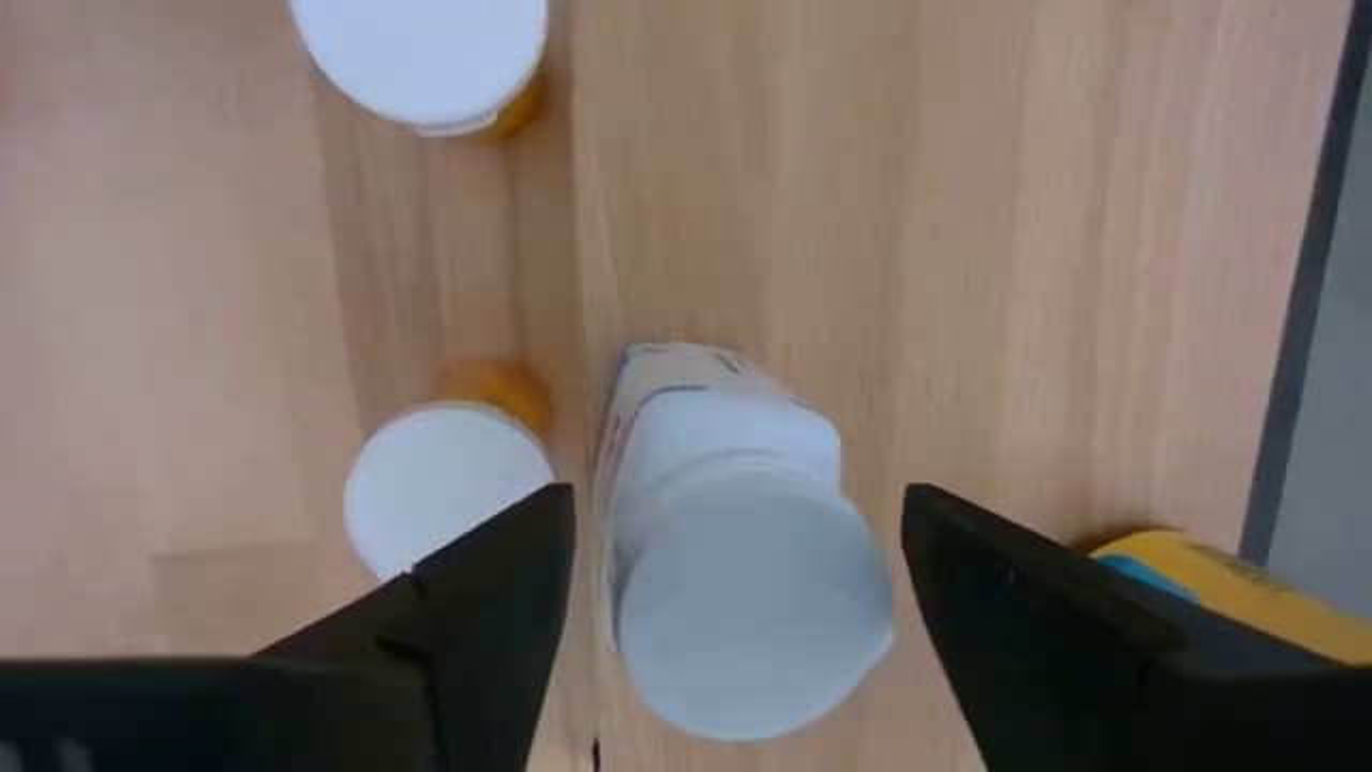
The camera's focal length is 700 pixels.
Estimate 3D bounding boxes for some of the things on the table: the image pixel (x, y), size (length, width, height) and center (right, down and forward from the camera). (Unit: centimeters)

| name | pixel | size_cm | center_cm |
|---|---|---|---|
| white bottle | [749, 595] | [4.4, 3.8, 8.5] | [0.3, 1.8, 13.4] |

